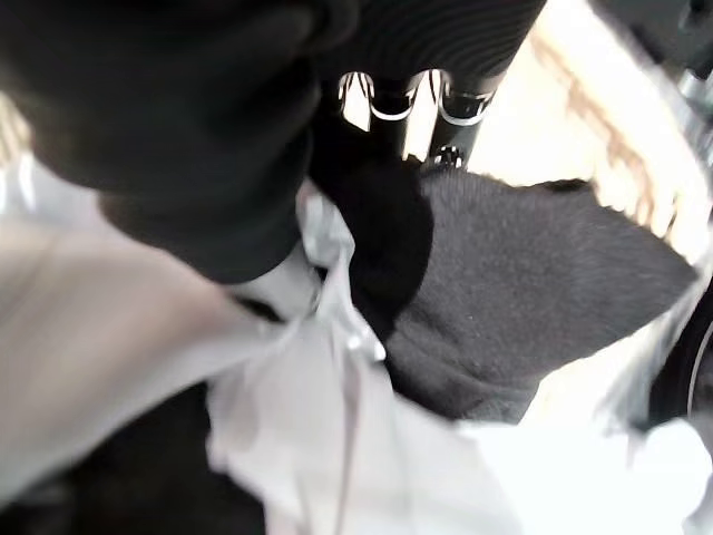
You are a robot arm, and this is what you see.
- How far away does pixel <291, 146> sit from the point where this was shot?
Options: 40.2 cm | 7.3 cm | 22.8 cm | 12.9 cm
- 7.3 cm
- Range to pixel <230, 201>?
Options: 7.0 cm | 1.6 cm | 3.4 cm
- 7.0 cm
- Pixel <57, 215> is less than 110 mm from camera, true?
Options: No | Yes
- No
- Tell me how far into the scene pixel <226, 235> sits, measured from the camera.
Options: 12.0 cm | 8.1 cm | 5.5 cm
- 8.1 cm
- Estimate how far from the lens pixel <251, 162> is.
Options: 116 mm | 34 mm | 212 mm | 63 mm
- 63 mm
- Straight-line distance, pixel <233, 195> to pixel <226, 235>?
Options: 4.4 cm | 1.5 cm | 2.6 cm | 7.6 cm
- 1.5 cm
